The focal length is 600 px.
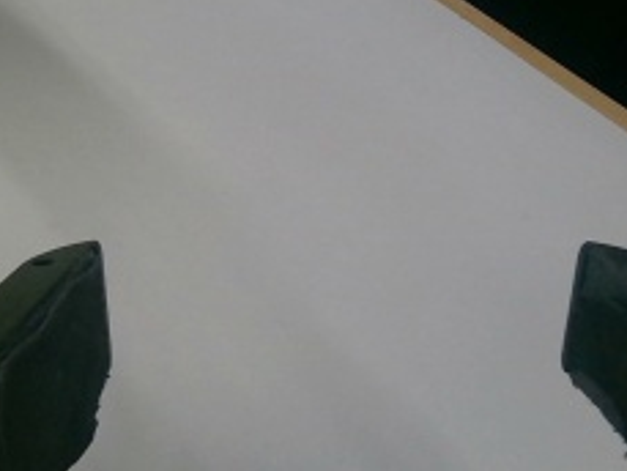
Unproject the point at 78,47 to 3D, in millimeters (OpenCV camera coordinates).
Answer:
(-105, -84, 260)

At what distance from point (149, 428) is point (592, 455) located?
0.146m

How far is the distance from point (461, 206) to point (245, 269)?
0.118 meters

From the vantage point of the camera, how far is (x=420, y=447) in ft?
0.594

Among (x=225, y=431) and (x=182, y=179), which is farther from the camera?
(x=182, y=179)

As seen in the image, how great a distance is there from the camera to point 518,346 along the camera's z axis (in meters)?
0.226

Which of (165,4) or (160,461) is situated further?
(165,4)

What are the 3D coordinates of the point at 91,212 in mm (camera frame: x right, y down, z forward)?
(-75, -8, 198)

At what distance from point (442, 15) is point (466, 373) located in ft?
1.029

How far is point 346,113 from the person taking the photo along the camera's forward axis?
298 mm

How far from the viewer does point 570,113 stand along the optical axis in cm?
39.2

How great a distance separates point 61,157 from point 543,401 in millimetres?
192

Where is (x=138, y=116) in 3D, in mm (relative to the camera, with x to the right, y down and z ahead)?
(-72, -49, 242)

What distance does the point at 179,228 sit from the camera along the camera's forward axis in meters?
0.208

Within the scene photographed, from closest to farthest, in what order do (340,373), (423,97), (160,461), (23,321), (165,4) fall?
(23,321), (160,461), (340,373), (165,4), (423,97)

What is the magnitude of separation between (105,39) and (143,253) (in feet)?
0.427

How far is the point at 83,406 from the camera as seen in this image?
0.087 metres

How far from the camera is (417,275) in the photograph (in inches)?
9.19

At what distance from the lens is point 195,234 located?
20.8 cm

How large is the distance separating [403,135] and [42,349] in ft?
0.825

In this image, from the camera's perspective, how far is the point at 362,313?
0.210m

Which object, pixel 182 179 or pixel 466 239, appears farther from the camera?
pixel 466 239

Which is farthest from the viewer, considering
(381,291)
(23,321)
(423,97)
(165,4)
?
(423,97)
